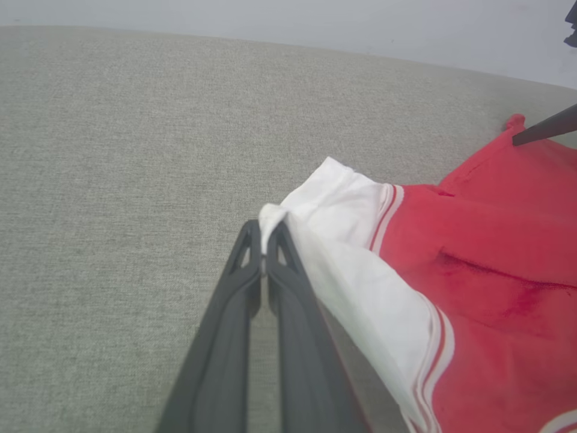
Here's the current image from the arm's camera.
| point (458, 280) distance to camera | 0.20 m |
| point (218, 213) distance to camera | 0.20 m |
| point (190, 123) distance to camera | 0.24 m |
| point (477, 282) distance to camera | 0.21 m |
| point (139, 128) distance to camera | 0.23 m |
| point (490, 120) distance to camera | 0.34 m |
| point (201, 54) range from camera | 0.32 m |
